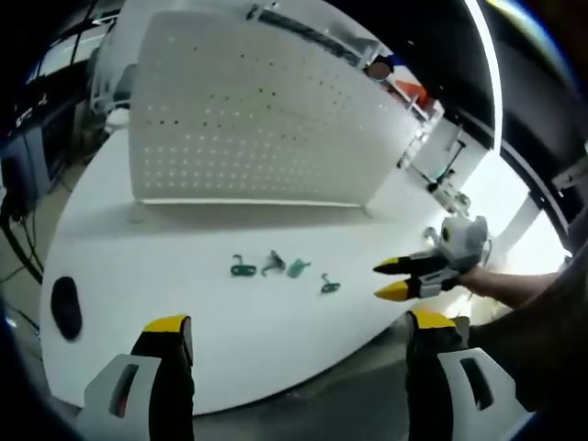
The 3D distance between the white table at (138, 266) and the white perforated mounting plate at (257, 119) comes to 32.7 cm.
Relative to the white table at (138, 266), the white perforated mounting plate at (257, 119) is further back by 7.6 cm.
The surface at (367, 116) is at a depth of 39.2 cm.
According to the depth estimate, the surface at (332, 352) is 27.0 cm from the camera.
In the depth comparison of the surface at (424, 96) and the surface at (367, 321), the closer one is the surface at (367, 321).
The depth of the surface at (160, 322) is 7.4 cm.
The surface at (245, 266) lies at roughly 30.8 cm from the camera.
